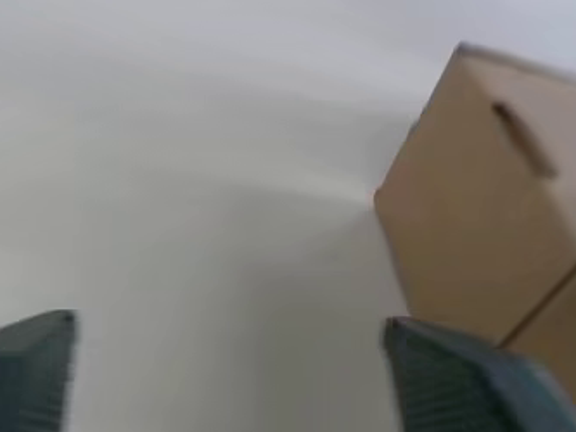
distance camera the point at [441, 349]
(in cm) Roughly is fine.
It's about 9 cm away.
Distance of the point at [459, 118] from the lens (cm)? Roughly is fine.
Around 19 cm.
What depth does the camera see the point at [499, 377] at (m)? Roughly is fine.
Around 0.08 m.
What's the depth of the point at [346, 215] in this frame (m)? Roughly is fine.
The point at [346, 215] sits about 0.23 m away.
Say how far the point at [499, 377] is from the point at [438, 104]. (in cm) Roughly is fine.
Somewhere around 14 cm.
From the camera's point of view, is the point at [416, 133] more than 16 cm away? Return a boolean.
true
